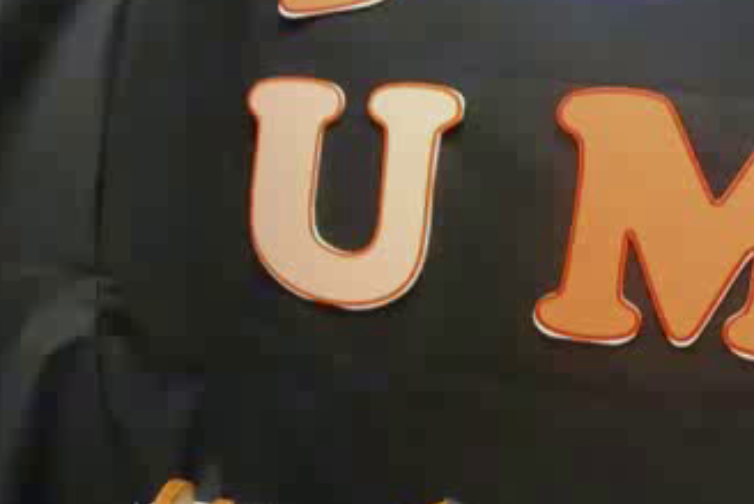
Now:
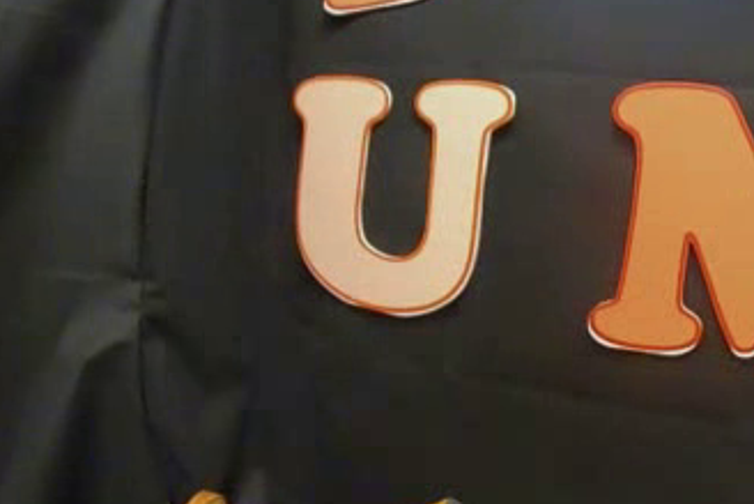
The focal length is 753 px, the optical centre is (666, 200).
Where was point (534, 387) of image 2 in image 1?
[480, 377]
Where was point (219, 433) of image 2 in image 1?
[175, 425]
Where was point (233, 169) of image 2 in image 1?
[187, 167]
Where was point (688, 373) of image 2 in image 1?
[627, 362]
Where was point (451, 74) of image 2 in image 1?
[402, 77]
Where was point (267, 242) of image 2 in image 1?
[222, 239]
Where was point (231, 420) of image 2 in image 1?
[186, 412]
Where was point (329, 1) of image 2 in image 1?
[285, 4]
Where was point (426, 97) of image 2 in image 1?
[378, 99]
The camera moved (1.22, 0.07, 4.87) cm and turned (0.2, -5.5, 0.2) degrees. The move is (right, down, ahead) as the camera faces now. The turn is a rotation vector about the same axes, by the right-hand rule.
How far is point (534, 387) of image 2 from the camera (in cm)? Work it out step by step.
Same point in image 1: (480, 377)
Lens distortion: too large to triangulate
Estimated depth ≈ 77.8 cm
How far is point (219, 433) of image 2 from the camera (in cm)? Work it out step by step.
Same point in image 1: (175, 425)
Lens distortion: too large to triangulate
Estimated depth ≈ 85.1 cm
